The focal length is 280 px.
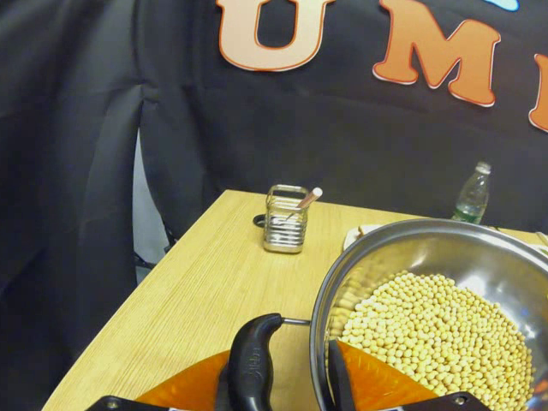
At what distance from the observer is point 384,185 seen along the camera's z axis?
0.725m

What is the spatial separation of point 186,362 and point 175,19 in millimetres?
874

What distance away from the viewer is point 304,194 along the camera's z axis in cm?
49.1

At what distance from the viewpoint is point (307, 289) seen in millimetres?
375

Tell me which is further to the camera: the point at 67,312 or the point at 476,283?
the point at 67,312

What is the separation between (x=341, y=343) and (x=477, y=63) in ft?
2.631

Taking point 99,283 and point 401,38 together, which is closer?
point 401,38

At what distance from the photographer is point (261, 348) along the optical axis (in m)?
0.116

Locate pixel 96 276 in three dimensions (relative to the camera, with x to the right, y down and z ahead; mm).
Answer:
(-491, 216, 614)

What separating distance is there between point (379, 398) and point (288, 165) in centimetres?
73.5

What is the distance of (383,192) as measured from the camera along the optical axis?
73.5 centimetres

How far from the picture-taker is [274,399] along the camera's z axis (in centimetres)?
20.2

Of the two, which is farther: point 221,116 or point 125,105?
point 221,116

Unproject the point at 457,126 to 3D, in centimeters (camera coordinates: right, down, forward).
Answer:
(48.8, -24.8, 58.4)

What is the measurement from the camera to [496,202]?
2.091 ft

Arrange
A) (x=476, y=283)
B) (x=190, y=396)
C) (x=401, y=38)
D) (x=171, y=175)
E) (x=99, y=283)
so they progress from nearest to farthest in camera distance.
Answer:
1. (x=190, y=396)
2. (x=476, y=283)
3. (x=401, y=38)
4. (x=99, y=283)
5. (x=171, y=175)

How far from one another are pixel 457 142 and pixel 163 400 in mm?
810

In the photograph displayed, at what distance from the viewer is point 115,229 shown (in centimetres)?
65.1

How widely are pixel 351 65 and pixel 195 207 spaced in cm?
65.4

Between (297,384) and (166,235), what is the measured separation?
0.755m

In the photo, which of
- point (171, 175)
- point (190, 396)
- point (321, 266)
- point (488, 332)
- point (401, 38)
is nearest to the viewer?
point (190, 396)

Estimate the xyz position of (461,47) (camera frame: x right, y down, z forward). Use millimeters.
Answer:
(481, -480, 471)

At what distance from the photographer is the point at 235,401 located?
84 mm
